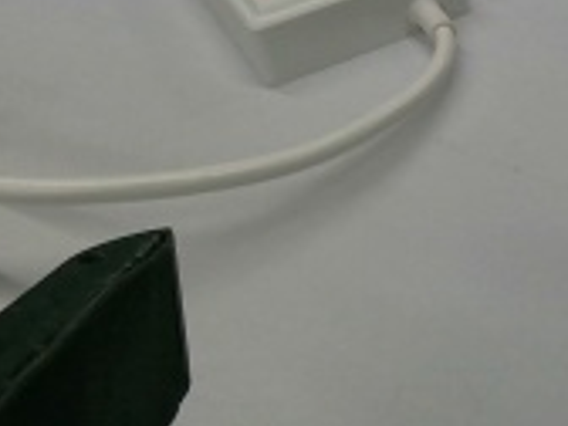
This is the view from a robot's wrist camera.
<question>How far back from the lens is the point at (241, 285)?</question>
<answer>Estimated at 20.6 centimeters.</answer>
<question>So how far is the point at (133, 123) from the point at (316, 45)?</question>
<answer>The distance is about 7.0 centimeters.</answer>
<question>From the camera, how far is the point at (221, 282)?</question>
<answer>I'd estimate 20.9 centimeters.</answer>
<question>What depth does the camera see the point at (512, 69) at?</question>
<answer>That's 24.9 centimeters.</answer>
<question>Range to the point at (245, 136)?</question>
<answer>I'd say 25.5 centimeters.</answer>
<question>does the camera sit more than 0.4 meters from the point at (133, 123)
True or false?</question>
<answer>False</answer>
